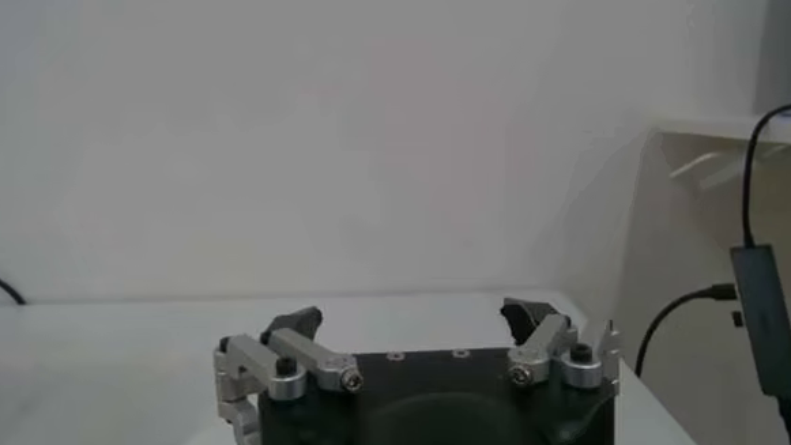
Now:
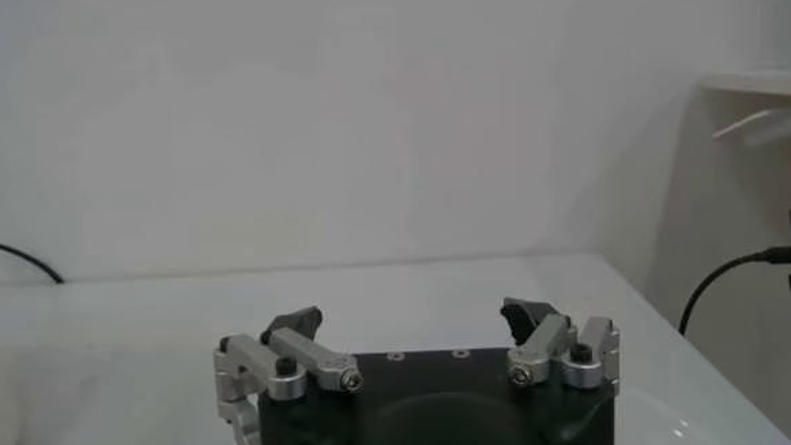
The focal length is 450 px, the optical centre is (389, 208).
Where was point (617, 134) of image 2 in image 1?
[577, 172]
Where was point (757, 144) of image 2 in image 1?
[708, 186]
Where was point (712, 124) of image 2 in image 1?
[668, 166]
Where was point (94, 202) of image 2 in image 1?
[64, 222]
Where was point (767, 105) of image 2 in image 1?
[713, 148]
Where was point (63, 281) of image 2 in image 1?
[25, 302]
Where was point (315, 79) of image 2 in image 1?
[286, 111]
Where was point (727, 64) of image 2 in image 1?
[679, 110]
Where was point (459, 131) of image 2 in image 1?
[425, 165]
